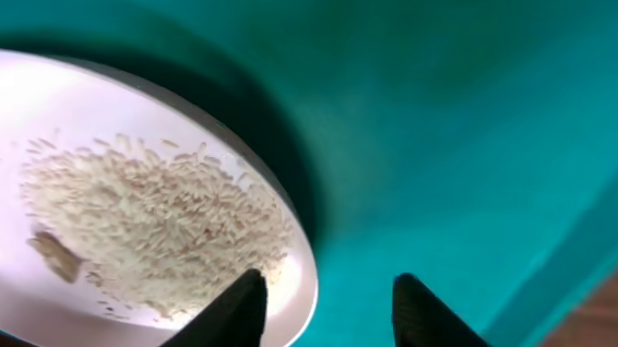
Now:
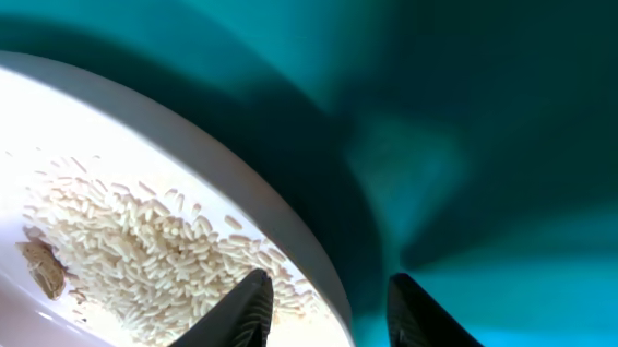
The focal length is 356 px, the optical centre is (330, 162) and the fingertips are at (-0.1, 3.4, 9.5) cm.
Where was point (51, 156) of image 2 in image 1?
[24, 144]
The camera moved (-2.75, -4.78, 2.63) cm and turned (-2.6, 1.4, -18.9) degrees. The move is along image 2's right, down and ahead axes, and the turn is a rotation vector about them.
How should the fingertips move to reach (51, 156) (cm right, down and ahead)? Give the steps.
Match in image 1: (24, 144)
Lens distortion: small
With the camera's turn undone = (24, 144) rotated by (2.6, -1.4, 18.9) degrees = (31, 25)
Disparity in y = 25 - 156 = -131 px
Pixels from centre = 25 - 162 = -137 px
Depth = (focal length · move down - pixels from centre · move ahead) / disparity = (356 · (-4.78) - (-137) · 2.63) / (-131) = (-1701.68 - (-360.31)) / (-131) = -1341.37 / (-131) = 10.2 cm
Right of the camera = (x - centre x) · depth / focal length = (51 - 330) · 10.2 / 356 = -8.0 cm
Down from the camera = (y - centre y) · depth / focal length = (156 - 162) · 10.2 / 356 = -0.2 cm
From the fingertips = (right, down, depth) - fingertips = (-8.0, -0.2, 10.2) - (-0.1, 3.4, 9.5) = (-7.9, -3.6, 0.7) cm
Would closing now pinch that exact spot? no
